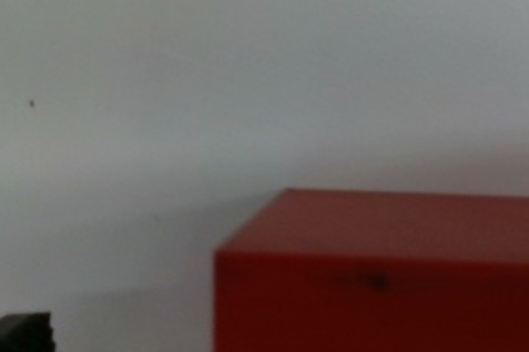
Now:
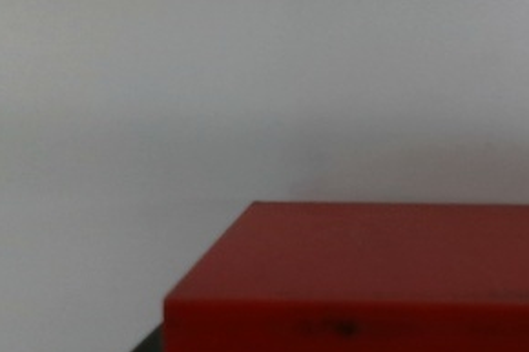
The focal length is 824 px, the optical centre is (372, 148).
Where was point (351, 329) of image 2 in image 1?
moved
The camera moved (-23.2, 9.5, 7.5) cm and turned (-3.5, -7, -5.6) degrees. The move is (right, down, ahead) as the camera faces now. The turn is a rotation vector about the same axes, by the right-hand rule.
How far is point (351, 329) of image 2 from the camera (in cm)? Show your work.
Same point in image 1: it moved, so can't triangulate
Depth ≈ 9.2 cm
